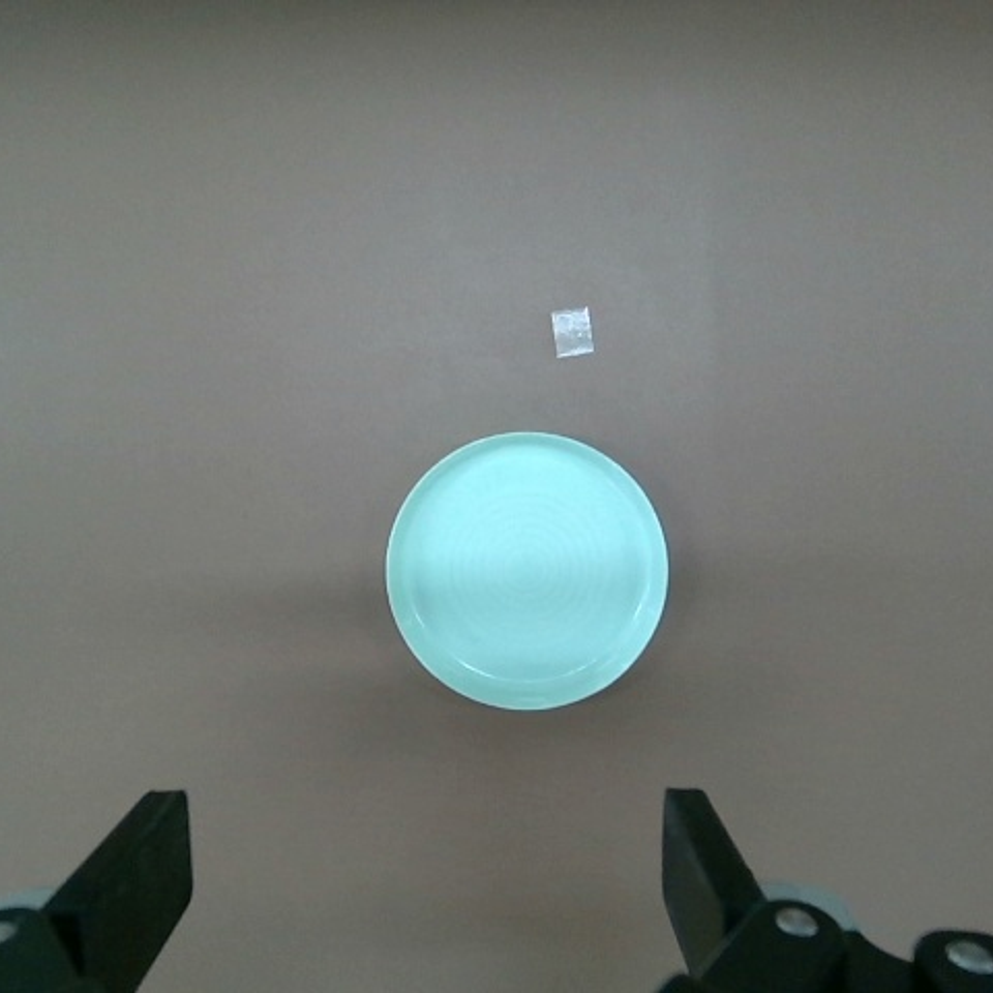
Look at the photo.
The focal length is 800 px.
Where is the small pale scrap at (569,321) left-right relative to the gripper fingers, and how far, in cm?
6.9 cm to the right
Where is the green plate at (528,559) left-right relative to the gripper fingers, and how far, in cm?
4.3 cm to the right
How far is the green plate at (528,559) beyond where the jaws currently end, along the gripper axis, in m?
0.370 m
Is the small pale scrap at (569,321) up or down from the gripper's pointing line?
up
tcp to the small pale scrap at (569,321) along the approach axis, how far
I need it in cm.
36.9 cm
